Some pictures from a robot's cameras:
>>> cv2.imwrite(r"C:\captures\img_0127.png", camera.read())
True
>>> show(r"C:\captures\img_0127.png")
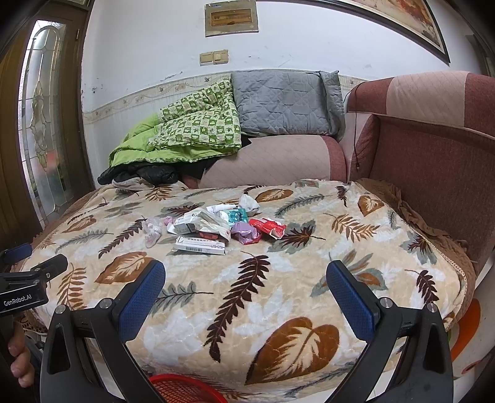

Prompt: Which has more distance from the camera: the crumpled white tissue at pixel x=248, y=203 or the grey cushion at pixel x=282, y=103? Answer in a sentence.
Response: As for the grey cushion at pixel x=282, y=103 and the crumpled white tissue at pixel x=248, y=203, the farther away is the grey cushion.

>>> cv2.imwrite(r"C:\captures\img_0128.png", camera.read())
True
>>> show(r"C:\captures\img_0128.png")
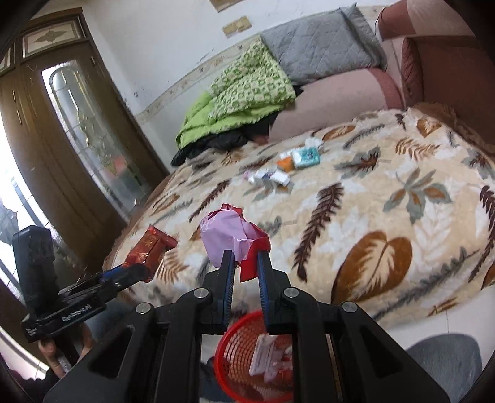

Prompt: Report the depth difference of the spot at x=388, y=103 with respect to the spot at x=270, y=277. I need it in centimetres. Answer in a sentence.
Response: Along the optical axis, the spot at x=388, y=103 lies beyond the spot at x=270, y=277 by 49.6 centimeters.

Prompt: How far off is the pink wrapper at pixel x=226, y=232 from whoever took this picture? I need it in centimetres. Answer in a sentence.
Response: The camera sees the pink wrapper at pixel x=226, y=232 at a depth of 12.7 centimeters.

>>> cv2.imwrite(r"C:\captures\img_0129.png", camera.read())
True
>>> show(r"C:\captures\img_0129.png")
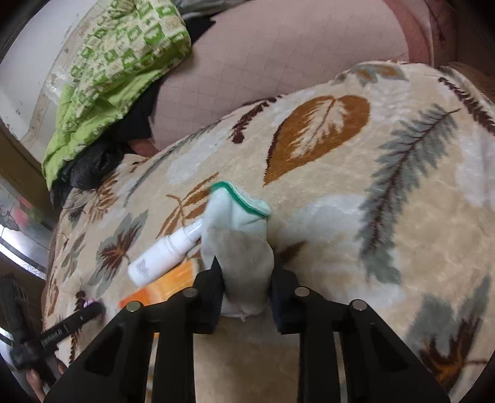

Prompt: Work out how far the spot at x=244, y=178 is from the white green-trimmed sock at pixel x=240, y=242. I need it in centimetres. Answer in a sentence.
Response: Between the spot at x=244, y=178 and the white green-trimmed sock at pixel x=240, y=242, the distance is 10.3 centimeters.

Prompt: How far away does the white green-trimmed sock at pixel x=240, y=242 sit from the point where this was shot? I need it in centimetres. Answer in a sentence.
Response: The white green-trimmed sock at pixel x=240, y=242 sits 10.5 centimeters from the camera.

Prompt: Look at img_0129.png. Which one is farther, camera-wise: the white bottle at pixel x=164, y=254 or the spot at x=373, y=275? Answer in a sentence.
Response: Given the white bottle at pixel x=164, y=254 and the spot at x=373, y=275, the farther one from the lens is the white bottle at pixel x=164, y=254.

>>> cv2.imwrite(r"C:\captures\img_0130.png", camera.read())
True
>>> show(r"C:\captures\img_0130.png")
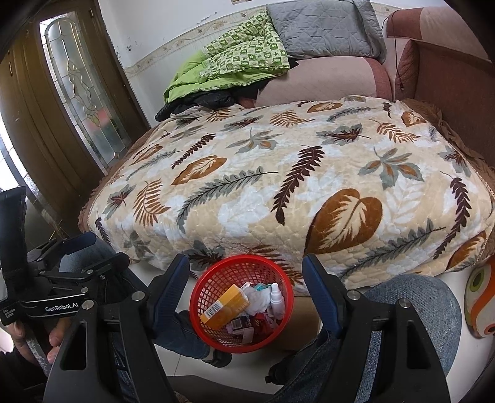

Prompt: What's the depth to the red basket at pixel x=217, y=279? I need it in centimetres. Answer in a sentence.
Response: The photo places the red basket at pixel x=217, y=279 at a depth of 41.3 centimeters.

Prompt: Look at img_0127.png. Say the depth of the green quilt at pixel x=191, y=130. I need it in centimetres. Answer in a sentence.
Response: The green quilt at pixel x=191, y=130 sits 79.3 centimeters from the camera.

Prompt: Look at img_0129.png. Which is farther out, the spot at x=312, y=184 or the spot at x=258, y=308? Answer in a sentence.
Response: Between the spot at x=258, y=308 and the spot at x=312, y=184, the one that lies farther from the camera is the spot at x=312, y=184.

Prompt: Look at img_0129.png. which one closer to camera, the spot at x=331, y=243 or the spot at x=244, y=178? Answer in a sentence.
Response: Looking at the spot at x=331, y=243 and the spot at x=244, y=178, the camera sits closer to the spot at x=331, y=243.

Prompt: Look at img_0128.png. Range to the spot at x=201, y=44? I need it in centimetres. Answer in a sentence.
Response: The depth of the spot at x=201, y=44 is 87.4 centimeters.

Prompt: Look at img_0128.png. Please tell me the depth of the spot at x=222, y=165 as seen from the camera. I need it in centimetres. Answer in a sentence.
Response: Judging by eye, the spot at x=222, y=165 is 86.1 centimeters from the camera.

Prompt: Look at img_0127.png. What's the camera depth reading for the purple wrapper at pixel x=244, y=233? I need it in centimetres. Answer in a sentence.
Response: Measured from the camera, the purple wrapper at pixel x=244, y=233 is 44.7 centimeters away.

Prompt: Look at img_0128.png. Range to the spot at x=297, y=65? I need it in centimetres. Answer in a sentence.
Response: The spot at x=297, y=65 appears at a camera distance of 70.3 centimeters.

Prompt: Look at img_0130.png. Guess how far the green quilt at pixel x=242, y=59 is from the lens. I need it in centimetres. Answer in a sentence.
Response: Looking through the camera, the green quilt at pixel x=242, y=59 is about 71.4 centimeters away.

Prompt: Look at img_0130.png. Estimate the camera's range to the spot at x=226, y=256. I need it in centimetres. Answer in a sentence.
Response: The camera sees the spot at x=226, y=256 at a depth of 41.3 centimeters.

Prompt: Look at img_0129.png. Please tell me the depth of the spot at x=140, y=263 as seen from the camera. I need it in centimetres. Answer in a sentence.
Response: The spot at x=140, y=263 appears at a camera distance of 16.0 centimeters.

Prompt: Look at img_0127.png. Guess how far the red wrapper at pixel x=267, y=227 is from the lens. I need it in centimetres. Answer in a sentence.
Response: The z-distance from the camera to the red wrapper at pixel x=267, y=227 is 44.8 centimeters.

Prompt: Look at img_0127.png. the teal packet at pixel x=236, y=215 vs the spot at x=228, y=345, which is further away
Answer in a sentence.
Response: Between the teal packet at pixel x=236, y=215 and the spot at x=228, y=345, the one lying at greater depth is the teal packet at pixel x=236, y=215.

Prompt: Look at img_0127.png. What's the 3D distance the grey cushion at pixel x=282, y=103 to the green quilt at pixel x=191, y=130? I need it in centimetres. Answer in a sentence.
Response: The 3D distance between the grey cushion at pixel x=282, y=103 and the green quilt at pixel x=191, y=130 comes to 46.2 centimeters.

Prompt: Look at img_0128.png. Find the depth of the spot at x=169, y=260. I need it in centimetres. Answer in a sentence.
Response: Judging by eye, the spot at x=169, y=260 is 46.0 centimeters from the camera.

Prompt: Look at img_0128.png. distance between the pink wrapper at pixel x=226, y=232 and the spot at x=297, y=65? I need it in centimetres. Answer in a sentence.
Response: A straight line from the pink wrapper at pixel x=226, y=232 to the spot at x=297, y=65 would be 93.4 centimeters long.

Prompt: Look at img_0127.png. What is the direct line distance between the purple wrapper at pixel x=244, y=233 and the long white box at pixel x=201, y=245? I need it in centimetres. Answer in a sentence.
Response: The direct distance between the purple wrapper at pixel x=244, y=233 and the long white box at pixel x=201, y=245 works out to 10.6 centimeters.

